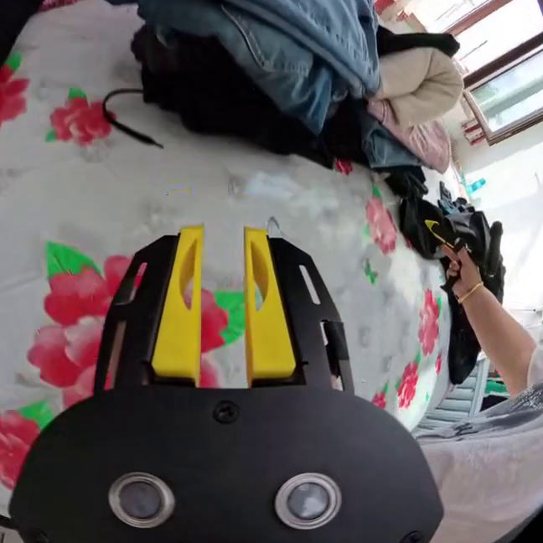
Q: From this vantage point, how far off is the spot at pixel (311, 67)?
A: 191mm
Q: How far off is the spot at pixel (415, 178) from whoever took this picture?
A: 585mm
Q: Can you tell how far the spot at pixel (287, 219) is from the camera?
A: 351mm
